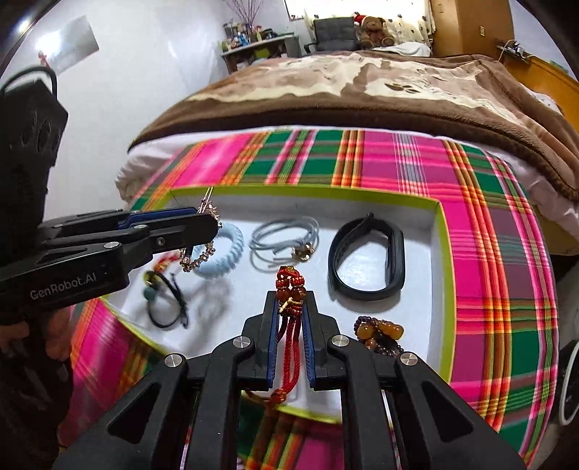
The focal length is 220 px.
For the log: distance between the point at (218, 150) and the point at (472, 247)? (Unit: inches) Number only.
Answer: 14.2
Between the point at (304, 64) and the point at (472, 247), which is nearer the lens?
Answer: point at (472, 247)
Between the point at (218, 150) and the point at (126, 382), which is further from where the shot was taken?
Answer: point at (218, 150)
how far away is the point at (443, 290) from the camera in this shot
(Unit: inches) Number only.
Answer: 4.4
